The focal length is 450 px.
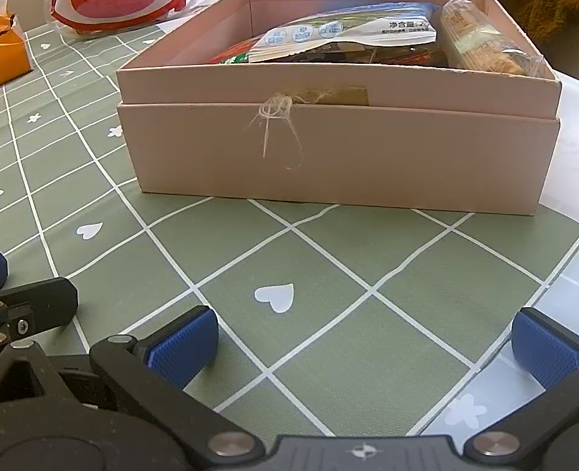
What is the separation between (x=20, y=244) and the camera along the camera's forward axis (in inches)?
8.23

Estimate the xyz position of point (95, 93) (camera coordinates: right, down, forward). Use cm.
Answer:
(-17.0, -11.6, 34.7)

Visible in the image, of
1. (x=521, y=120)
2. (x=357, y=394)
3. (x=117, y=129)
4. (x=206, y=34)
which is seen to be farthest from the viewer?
(x=117, y=129)

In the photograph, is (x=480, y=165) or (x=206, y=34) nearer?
(x=480, y=165)

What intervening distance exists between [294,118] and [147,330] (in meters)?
0.099

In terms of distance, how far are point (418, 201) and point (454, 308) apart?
58 mm

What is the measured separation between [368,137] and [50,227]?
16.9 centimetres

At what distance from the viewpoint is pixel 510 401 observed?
0.404 feet

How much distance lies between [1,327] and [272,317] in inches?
3.79

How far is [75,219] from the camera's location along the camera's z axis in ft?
0.717

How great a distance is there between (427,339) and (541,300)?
0.049m

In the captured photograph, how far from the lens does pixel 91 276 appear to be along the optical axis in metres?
0.185

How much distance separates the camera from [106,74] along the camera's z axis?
1.238 feet

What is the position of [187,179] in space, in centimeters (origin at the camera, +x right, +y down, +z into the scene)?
(-5.0, -2.6, 21.2)

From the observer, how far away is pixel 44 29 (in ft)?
1.756

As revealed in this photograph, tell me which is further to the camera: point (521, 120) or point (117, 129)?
point (117, 129)

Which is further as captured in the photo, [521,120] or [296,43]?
[296,43]

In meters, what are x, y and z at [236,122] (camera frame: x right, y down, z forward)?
(-0.023, -0.047, 0.184)

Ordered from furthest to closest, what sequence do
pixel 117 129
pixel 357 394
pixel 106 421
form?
pixel 117 129 → pixel 357 394 → pixel 106 421

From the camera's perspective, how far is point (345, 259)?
0.583 feet

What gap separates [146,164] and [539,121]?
18.0cm

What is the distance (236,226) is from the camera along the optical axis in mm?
199

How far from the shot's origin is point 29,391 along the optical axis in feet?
0.258
